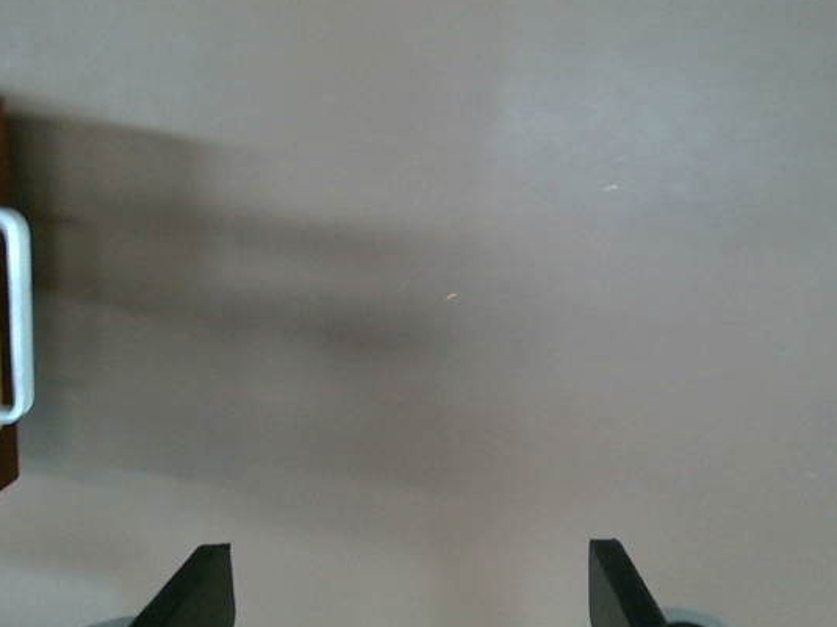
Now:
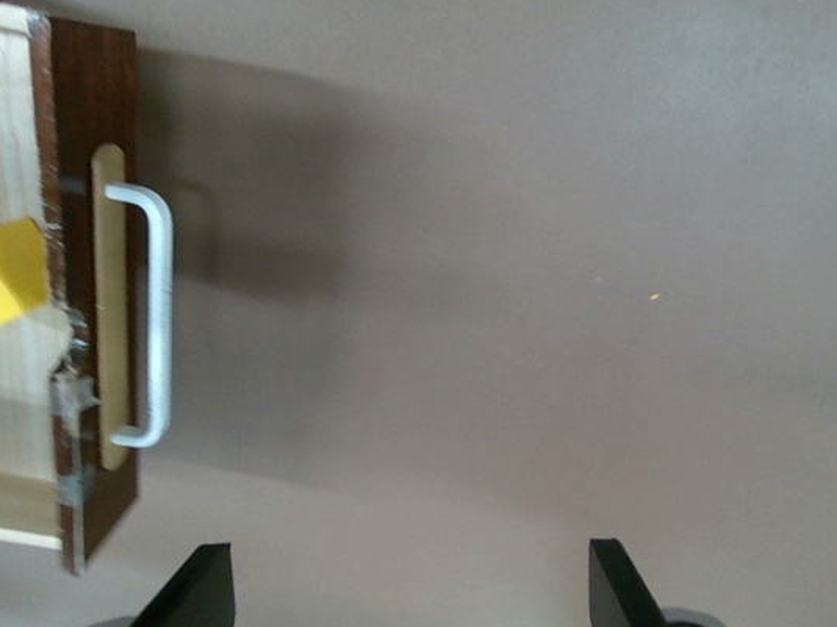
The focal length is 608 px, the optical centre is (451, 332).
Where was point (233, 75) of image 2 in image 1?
[105, 134]
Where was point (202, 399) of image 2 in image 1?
[93, 404]
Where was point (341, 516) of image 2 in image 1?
[217, 506]
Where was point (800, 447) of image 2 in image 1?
[593, 421]
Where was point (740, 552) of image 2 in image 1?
[562, 522]
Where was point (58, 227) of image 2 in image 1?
out of view
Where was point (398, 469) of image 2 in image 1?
[260, 459]
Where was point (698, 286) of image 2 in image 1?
[485, 285]
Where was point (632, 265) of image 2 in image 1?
[430, 269]
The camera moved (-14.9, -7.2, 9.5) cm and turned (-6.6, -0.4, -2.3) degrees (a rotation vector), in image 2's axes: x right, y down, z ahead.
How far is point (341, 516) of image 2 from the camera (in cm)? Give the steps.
In image 1: (217, 506)
Lens distortion: small
Corrected for the turn = (217, 506) rotated by (6.6, 0.4, 2.3) degrees = (222, 423)
Shift in x = 222 - 341 = -119 px
Pixels from centre = 222 - 451 = -229 px
Depth = (focal length * move right - pixels from centre * move ahead) / shift = (608 * (-14.9) - (-229) * 9.5) / (-119) = (-9059.2 - (-2175.5)) / (-119) = -6883.7 / (-119) = 57.8 cm
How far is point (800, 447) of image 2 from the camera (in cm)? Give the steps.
In image 1: (593, 421)
Lens distortion: small
Corrected for the turn = (593, 421) rotated by (6.6, 0.4, 2.3) degrees = (594, 356)
Shift in x = 594 - 800 = -206 px
Pixels from centre = 594 - 451 = 143 px
Depth = (focal length * move right - pixels from centre * move ahead) / shift = (608 * (-14.9) - 143 * 9.5) / (-206) = (-9059.2 - 1358.5) / (-206) = -10417.7 / (-206) = 50.6 cm
